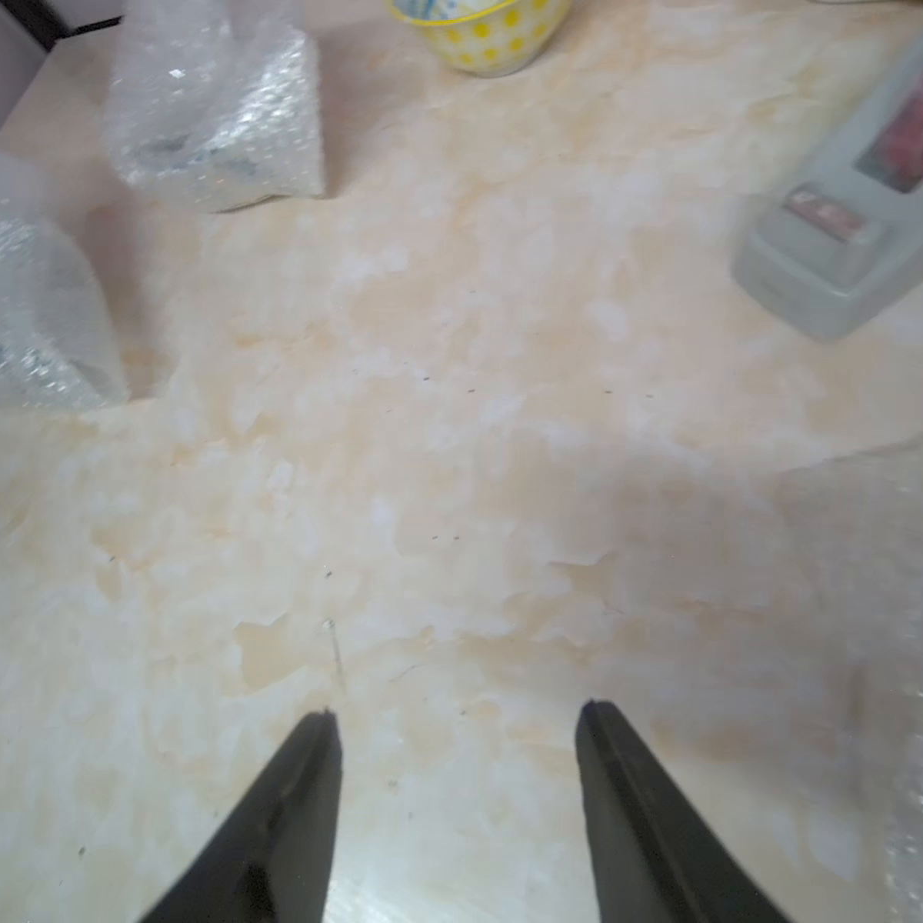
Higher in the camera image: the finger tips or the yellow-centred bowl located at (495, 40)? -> the yellow-centred bowl located at (495, 40)
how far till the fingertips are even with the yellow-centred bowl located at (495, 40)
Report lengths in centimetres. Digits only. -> 30.0
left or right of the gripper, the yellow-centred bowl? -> right
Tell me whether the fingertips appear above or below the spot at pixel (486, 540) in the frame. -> below
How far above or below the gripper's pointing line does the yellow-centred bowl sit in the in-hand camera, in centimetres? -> up 15.0
